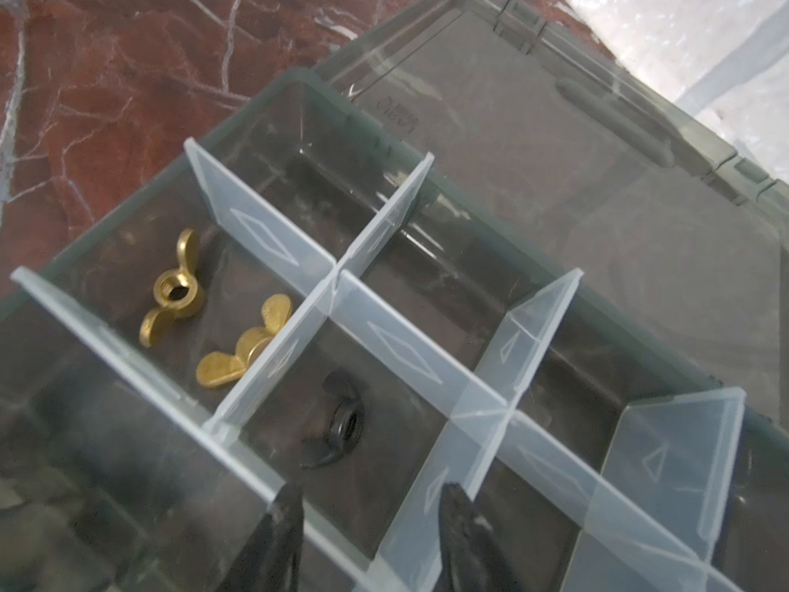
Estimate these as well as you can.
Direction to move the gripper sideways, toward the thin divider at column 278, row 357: left.
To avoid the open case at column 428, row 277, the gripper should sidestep left.
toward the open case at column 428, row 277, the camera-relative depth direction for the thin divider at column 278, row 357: farther
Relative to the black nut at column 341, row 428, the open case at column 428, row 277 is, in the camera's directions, 1.7 inches to the right, 2.4 inches up and 1.5 inches forward.
